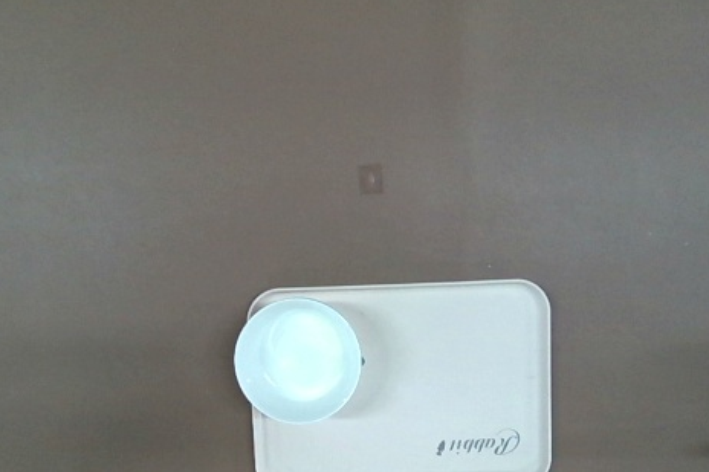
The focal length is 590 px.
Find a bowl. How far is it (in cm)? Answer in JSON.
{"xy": [298, 355], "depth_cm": 59.2}
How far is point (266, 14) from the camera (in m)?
0.582
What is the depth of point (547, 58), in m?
0.581
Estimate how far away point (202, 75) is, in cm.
58.9
